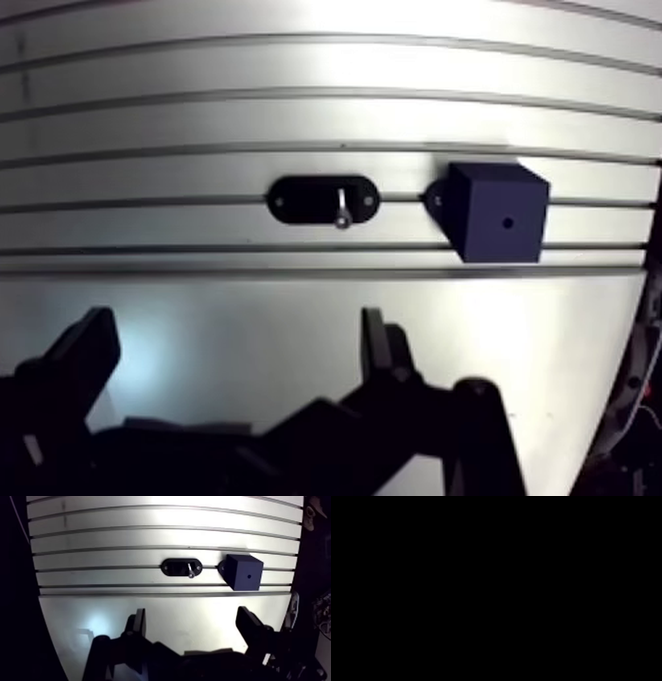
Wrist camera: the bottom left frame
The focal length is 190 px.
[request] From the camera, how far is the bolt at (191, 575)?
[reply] 435 millimeters
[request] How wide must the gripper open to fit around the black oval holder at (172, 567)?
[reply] 46 millimeters
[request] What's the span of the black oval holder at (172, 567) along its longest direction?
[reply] 107 millimeters
